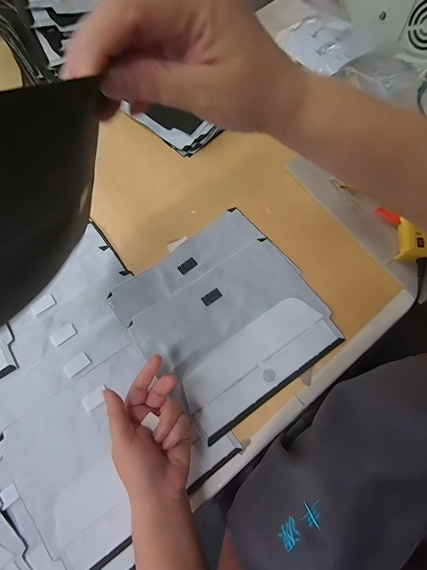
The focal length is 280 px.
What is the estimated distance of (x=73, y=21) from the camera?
503mm

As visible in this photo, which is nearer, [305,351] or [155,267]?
[305,351]

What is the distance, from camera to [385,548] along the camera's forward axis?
0.16 meters

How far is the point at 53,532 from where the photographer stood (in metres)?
0.33

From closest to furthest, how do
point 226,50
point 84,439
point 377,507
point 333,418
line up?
point 226,50
point 377,507
point 333,418
point 84,439

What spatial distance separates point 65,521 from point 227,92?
45.6cm

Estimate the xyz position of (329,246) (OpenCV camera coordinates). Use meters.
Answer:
(0.183, -0.059, 0.439)

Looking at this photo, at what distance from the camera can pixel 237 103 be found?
175mm

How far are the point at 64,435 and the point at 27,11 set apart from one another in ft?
2.08

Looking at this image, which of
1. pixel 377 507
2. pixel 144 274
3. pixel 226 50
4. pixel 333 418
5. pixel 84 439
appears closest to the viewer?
pixel 226 50

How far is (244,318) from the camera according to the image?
40.8cm

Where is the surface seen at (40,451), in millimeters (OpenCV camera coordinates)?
(-214, 207, 353)

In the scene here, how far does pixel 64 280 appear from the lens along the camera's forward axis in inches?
17.40

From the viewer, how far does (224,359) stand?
0.39 metres

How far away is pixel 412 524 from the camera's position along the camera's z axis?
0.16 meters

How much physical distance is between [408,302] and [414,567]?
33.5 centimetres

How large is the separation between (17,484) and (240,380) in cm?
30.0

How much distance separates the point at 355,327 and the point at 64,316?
42.1 centimetres

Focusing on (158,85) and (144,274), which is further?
(144,274)

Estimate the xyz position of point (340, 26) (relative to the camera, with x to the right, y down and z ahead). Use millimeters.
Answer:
(252, -510, 574)

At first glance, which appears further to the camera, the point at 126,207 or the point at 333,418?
the point at 126,207

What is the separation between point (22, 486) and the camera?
0.34 metres

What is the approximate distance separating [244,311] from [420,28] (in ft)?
2.06
